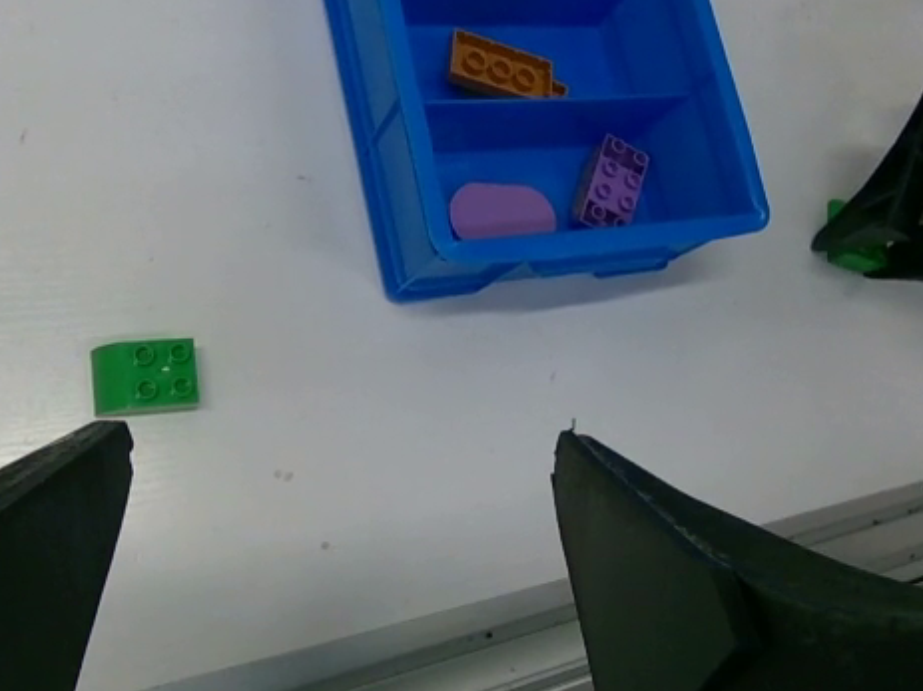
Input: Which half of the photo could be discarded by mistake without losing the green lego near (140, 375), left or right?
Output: Right
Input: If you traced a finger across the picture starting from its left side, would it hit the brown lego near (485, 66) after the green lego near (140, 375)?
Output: Yes
